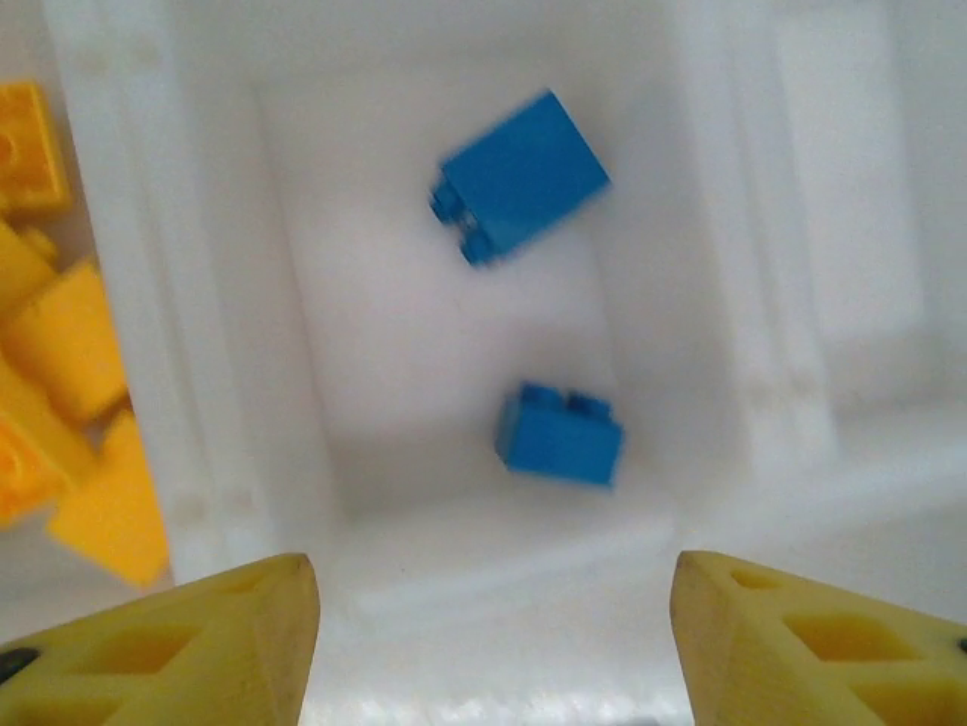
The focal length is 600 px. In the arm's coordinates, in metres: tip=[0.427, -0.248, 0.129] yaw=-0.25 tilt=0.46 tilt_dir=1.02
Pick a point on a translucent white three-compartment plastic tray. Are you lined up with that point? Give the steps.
Translucent white three-compartment plastic tray: pixel (760, 294)
Going straight down, the gripper lands at: (447, 465)
Offset right in the picture ≈ 0.062 m
Offset up in the picture ≈ 0.048 m
Picture right, in the arm's axes = (cos(yaw), sin(yaw)) = (cos(-0.25), sin(-0.25)) = (0.969, -0.247)
Picture up, in the arm's axes = (-sin(yaw), cos(yaw)) = (0.247, 0.969)
Move = offset right × picture right + offset up × picture up = 0.062 × (0.969, -0.247) + 0.048 × (0.247, 0.969) = (0.072, 0.031) m
Target = tip + move = (0.427, -0.248) + (0.072, 0.031) = (0.499, -0.217) m
Length of the move = √(0.072² + 0.031²) = 0.078 m
Lined up (within 0.02 m)? 0.078 ≥ 0.02, so no
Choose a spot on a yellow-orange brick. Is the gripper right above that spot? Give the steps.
Yellow-orange brick: pixel (109, 521)
Going straight down, the gripper lands at: (447, 465)
Offset right in the picture ≈ -0.091 m
Offset up in the picture ≈ -0.007 m
Picture right, in the arm's axes = (cos(yaw), sin(yaw)) = (cos(-0.25), sin(-0.25)) = (0.969, -0.247)
Picture up, in the arm's axes = (-sin(yaw), cos(yaw)) = (0.247, 0.969)
Move = offset right × picture right + offset up × picture up = -0.091 × (0.969, -0.247) + (-0.007) × (0.247, 0.969) = (-0.090, 0.016) m
Target = tip + move = (0.427, -0.248) + (-0.090, 0.016) = (0.337, -0.232) m
Length of the move = √((-0.090)² + 0.016²) = 0.091 m
Lined up (within 0.02 m)? 0.091 ≥ 0.02, so no
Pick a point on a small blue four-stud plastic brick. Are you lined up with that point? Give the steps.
Small blue four-stud plastic brick: pixel (532, 170)
Going straight down, the gripper lands at: (447, 465)
Offset right in the picture ≈ 0.021 m
Offset up in the picture ≈ 0.086 m
Picture right, in the arm's axes = (cos(yaw), sin(yaw)) = (cos(-0.25), sin(-0.25)) = (0.969, -0.247)
Picture up, in the arm's axes = (-sin(yaw), cos(yaw)) = (0.247, 0.969)
Move = offset right × picture right + offset up × picture up = 0.021 × (0.969, -0.247) + 0.086 × (0.247, 0.969) = (0.042, 0.078) m
Target = tip + move = (0.427, -0.248) + (0.042, 0.078) = (0.469, -0.170) m
Length of the move = √(0.042² + 0.078²) = 0.089 m
Lined up (within 0.02 m)? 0.089 ≥ 0.02, so no
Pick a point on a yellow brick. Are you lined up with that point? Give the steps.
Yellow brick: pixel (58, 339)
Going straight down, the gripper lands at: (447, 465)
Offset right in the picture ≈ -0.101 m
Offset up in the picture ≈ 0.041 m
Picture right, in the arm's axes = (cos(yaw), sin(yaw)) = (cos(-0.25), sin(-0.25)) = (0.969, -0.247)
Picture up, in the arm's axes = (-sin(yaw), cos(yaw)) = (0.247, 0.969)
Move = offset right × picture right + offset up × picture up = -0.101 × (0.969, -0.247) + 0.041 × (0.247, 0.969) = (-0.088, 0.065) m
Target = tip + move = (0.427, -0.248) + (-0.088, 0.065) = (0.339, -0.183) m
Length of the move = √((-0.088)² + 0.065²) = 0.109 m
Lined up (within 0.02 m)? 0.109 ≥ 0.02, so no
